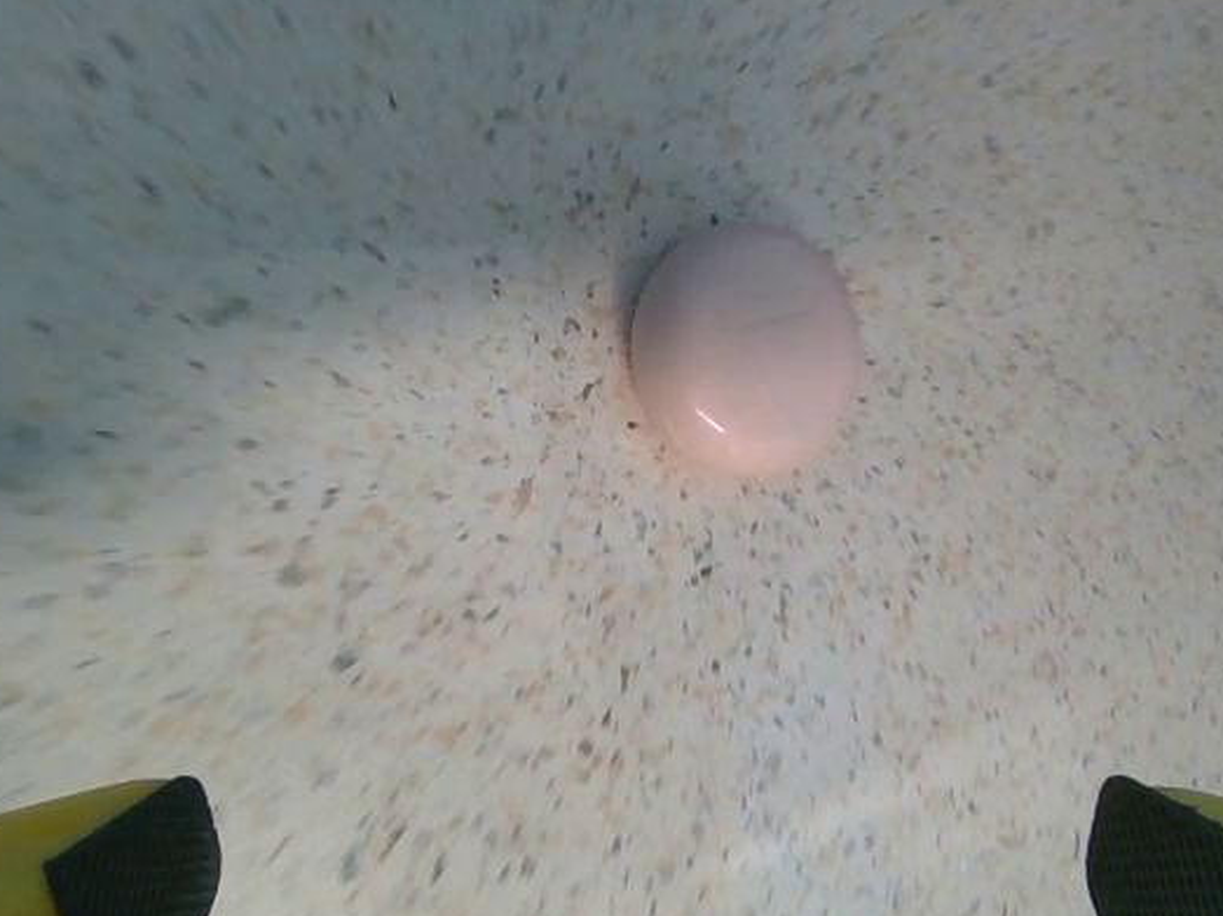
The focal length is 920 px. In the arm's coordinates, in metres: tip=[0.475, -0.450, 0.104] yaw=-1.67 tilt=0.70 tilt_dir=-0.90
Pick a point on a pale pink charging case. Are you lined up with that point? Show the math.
Pale pink charging case: pixel (746, 350)
Spot straight below the gripper: (418, 683)
Error right in the picture ≈ 0.055 m
Error up in the picture ≈ 0.061 m
Picture right, in the arm's axes = (cos(yaw), sin(yaw)) = (cos(-1.67), sin(-1.67)) = (-0.099, -0.995)
Picture up, in the arm's axes = (-sin(yaw), cos(yaw)) = (0.995, -0.099)
Move = error right × picture right + error up × picture up = 0.055 × (-0.099, -0.995) + 0.061 × (0.995, -0.099) = (0.055, -0.061) m
Goal = tip + move = (0.475, -0.450) + (0.055, -0.061) = (0.530, -0.511) m
Distance to move = √(0.055² + (-0.061)²) = 0.082 m
Lined up (within 0.02 m)? 0.082 ≥ 0.02, so no
